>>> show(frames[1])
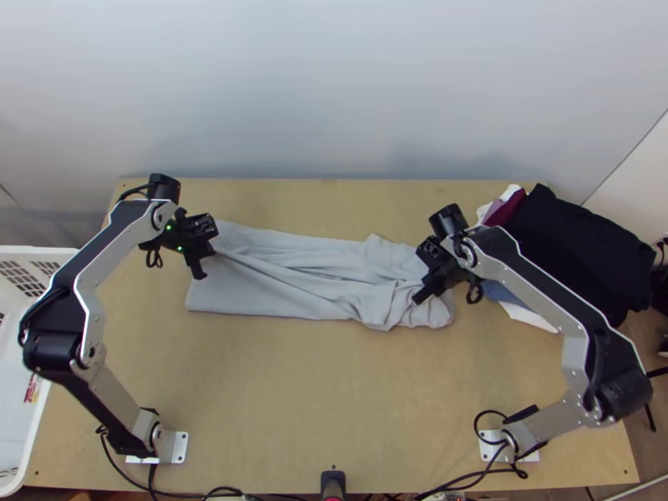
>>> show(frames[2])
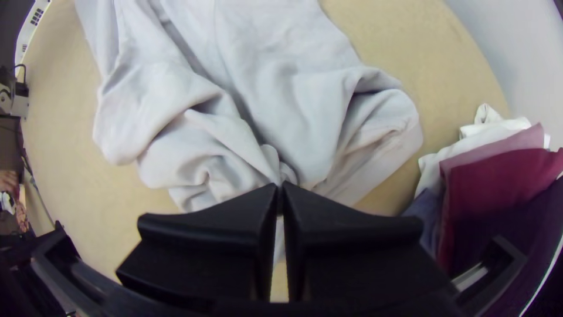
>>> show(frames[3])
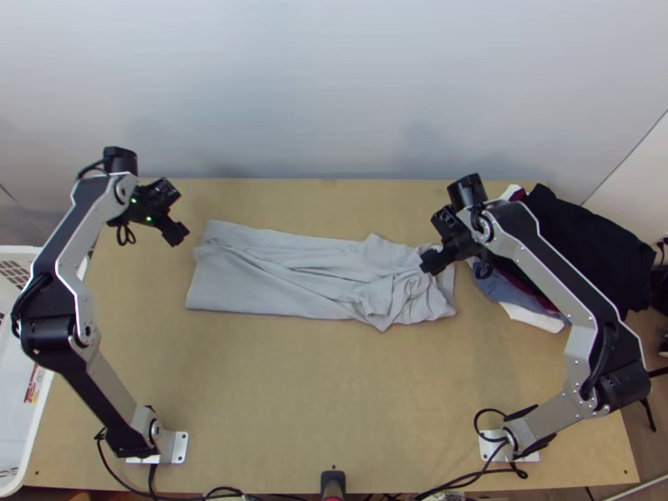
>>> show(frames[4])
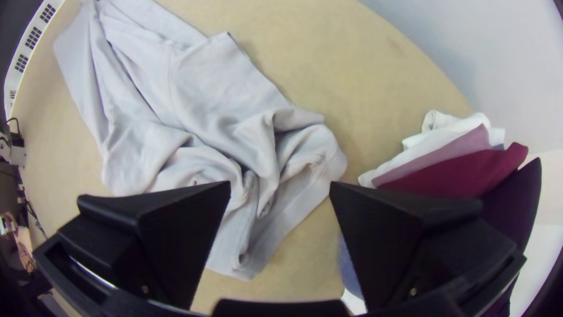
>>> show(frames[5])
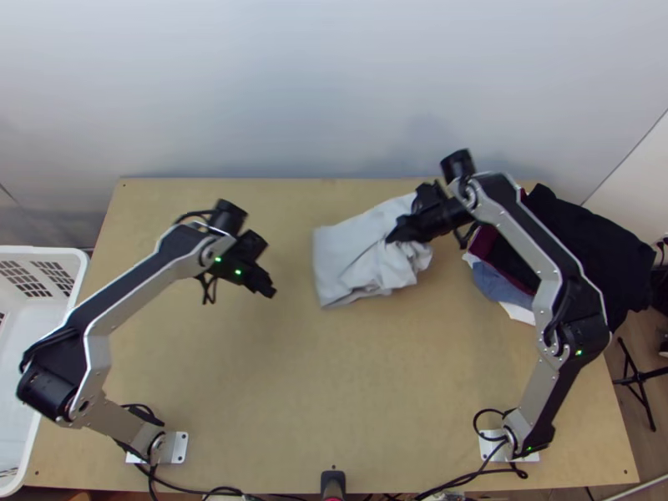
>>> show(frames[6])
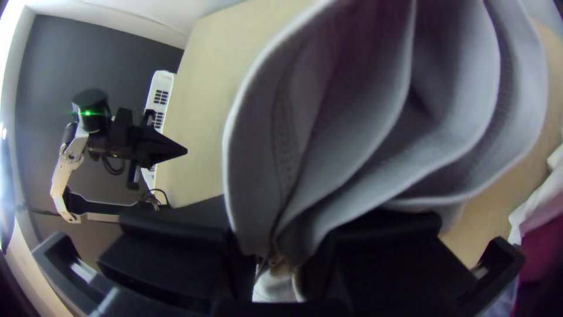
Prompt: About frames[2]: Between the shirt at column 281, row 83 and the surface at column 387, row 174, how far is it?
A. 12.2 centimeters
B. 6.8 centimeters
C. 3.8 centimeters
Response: A.

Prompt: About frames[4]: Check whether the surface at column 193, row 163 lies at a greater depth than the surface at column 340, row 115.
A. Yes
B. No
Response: B.

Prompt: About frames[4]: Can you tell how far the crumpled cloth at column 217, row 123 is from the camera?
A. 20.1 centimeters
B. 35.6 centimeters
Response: A.

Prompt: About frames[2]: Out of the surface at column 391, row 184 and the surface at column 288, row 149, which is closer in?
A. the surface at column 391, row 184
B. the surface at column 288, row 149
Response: B.

